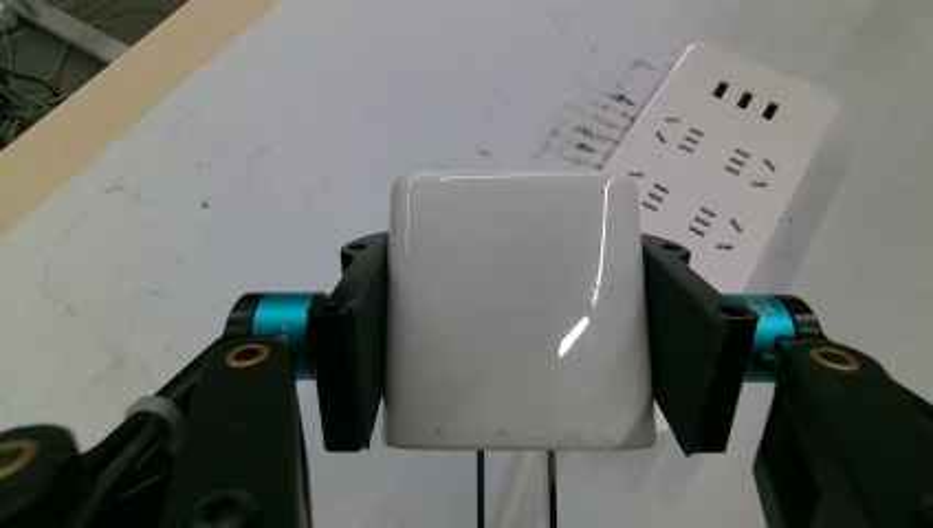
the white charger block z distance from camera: 0.089 m.
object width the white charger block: 0.049 m.
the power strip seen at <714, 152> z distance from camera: 0.248 m.
